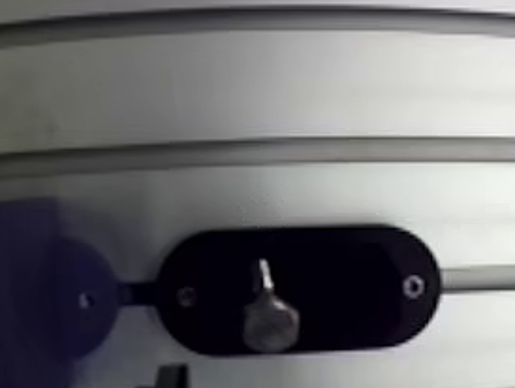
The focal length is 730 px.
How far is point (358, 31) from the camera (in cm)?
25.2
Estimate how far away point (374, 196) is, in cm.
26.3
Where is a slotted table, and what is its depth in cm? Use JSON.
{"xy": [380, 81], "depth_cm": 25.6}
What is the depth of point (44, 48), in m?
0.250
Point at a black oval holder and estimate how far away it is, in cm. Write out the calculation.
Position in the image: (380, 291)
Endpoints: (151, 294), (440, 286)
Size in the image = √((440 − 151)² + (294 − 286)²) = 289 px
Physical size ≈ 10.5 cm
Distance = focal length × physical size / size in the image = 730 × 10.5 / 289 = 26.5 cm
